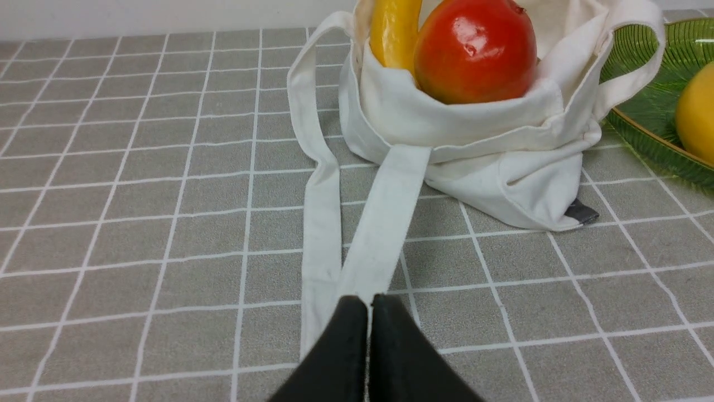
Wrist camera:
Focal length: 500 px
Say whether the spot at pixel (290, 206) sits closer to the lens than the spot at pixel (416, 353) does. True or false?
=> False.
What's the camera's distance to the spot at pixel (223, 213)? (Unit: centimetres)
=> Approximately 33.4 cm.
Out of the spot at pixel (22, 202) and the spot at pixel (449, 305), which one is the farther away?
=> The spot at pixel (22, 202).
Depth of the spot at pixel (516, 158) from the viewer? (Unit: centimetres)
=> Approximately 31.2 cm.
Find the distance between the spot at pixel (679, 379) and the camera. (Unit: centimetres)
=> Approximately 24.9 cm.
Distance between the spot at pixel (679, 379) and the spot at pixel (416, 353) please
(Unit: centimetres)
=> Approximately 22.8 cm.
